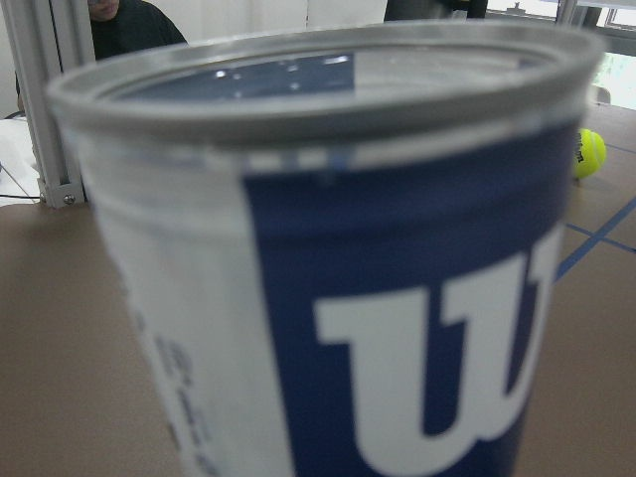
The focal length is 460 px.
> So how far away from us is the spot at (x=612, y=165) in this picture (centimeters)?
About 72.6 cm.
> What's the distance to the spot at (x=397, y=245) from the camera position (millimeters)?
About 102 mm.
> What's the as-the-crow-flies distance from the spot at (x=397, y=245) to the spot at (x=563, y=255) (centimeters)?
About 43.0 cm.
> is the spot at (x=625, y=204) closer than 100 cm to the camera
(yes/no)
Yes.
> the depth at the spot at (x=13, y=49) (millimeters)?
About 388 mm.
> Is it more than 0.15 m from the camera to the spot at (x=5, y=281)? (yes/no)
Yes.
